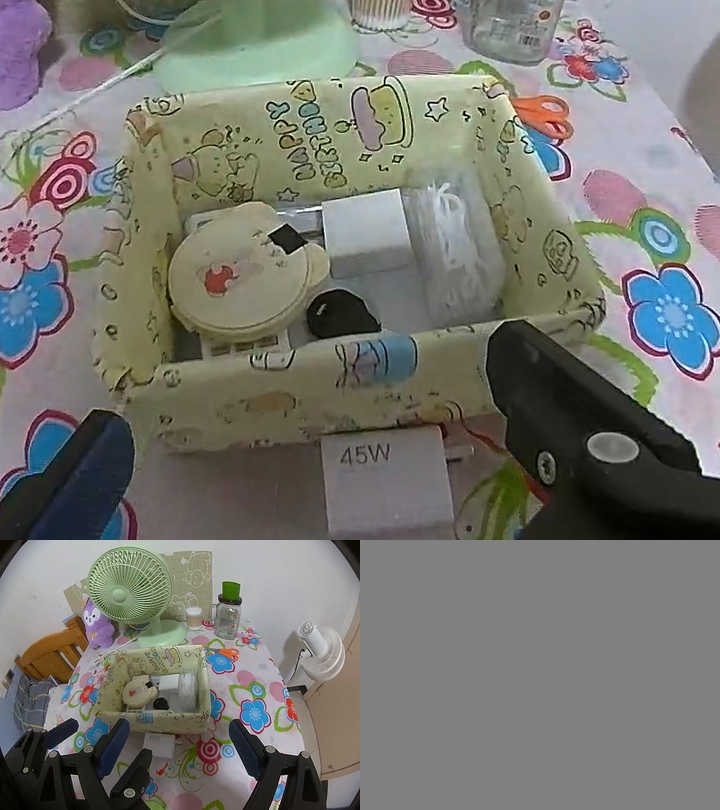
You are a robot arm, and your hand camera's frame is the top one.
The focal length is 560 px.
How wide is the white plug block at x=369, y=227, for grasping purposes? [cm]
I'd say 4.4 centimetres.
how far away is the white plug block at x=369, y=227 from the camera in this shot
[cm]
About 29.9 centimetres from the camera.
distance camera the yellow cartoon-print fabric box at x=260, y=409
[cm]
Maybe 19.9 centimetres.
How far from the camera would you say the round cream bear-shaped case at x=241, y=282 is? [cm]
It's roughly 27.0 centimetres from the lens.
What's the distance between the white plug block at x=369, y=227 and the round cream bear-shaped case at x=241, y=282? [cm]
~7.5 centimetres
